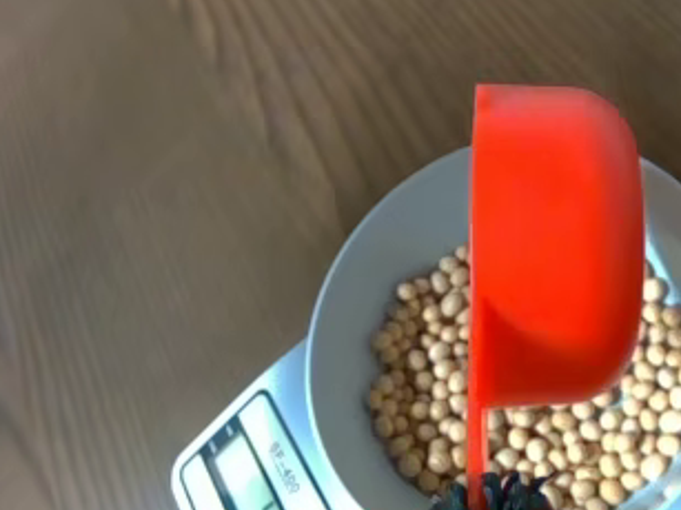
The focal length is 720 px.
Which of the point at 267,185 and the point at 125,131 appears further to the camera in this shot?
the point at 125,131

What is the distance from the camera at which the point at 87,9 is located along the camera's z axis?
507 mm

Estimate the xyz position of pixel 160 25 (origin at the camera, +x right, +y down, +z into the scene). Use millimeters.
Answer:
(-103, -136, 462)

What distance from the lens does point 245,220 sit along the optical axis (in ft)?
1.197

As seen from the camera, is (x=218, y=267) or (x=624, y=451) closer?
(x=624, y=451)

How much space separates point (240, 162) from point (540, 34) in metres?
0.161

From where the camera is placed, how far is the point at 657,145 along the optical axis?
270 mm

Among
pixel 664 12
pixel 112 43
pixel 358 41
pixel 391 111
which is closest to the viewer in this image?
pixel 664 12

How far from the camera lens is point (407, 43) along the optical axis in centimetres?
35.7

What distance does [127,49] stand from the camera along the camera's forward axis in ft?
1.535

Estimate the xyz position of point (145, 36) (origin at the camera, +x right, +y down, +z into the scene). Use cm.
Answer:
(-11.3, -12.9, 46.4)

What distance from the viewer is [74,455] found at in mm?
361

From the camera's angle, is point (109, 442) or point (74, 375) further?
point (74, 375)

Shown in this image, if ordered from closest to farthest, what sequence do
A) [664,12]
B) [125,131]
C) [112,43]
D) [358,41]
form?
[664,12] → [358,41] → [125,131] → [112,43]

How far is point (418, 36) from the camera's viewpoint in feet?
1.167

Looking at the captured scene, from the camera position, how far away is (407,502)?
198mm

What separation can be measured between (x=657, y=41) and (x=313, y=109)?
0.167m

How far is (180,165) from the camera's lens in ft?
1.325

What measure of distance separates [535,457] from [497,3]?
22.7 centimetres

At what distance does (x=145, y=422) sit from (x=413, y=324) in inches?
6.69

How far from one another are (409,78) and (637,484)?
224 millimetres

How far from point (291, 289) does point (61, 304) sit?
144 mm

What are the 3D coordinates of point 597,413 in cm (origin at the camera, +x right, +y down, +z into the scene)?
(7.5, 4.6, 20.0)
